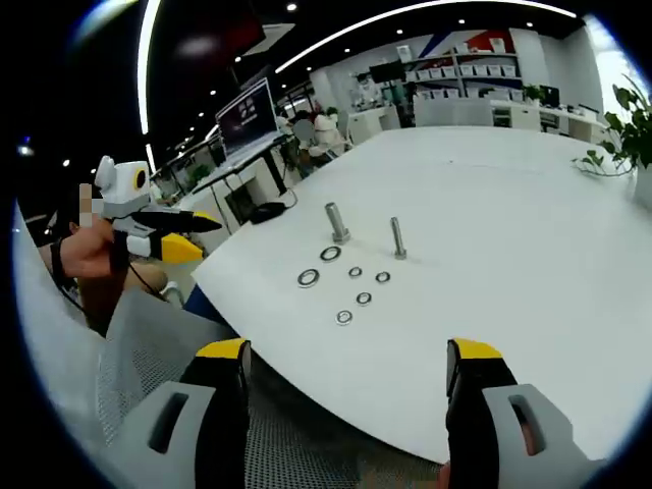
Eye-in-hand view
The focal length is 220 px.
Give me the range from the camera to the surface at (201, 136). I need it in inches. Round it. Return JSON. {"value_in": 151}
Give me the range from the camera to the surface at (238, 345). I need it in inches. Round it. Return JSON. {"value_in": 4}
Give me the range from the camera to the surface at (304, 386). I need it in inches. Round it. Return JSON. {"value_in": 7}
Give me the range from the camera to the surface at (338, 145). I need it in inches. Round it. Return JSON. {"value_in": 83}
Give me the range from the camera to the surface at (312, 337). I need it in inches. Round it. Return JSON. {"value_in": 9}
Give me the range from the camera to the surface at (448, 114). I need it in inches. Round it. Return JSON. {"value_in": 32}
